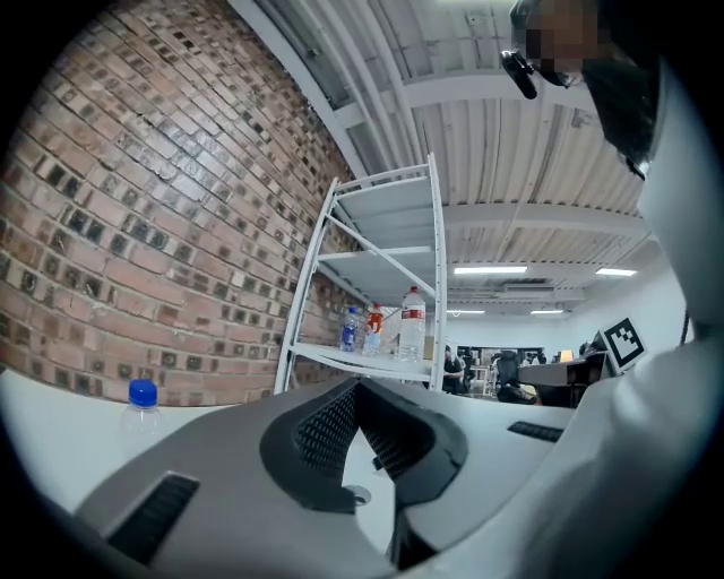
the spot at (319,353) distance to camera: 62.8 centimeters
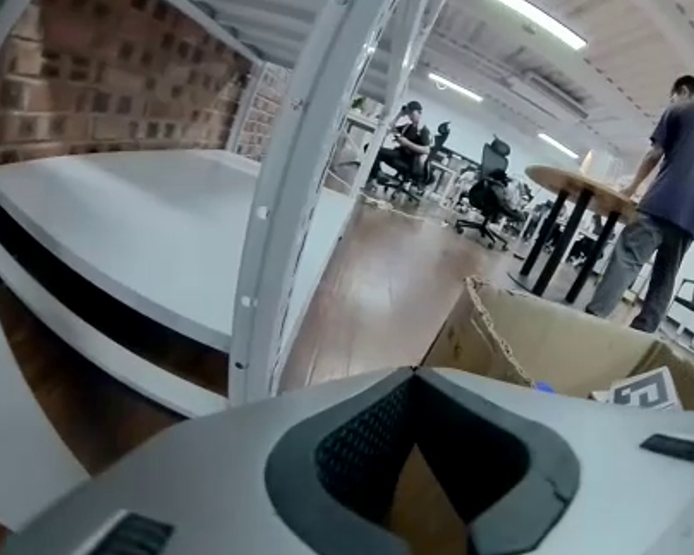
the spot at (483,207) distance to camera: 228.1 centimeters
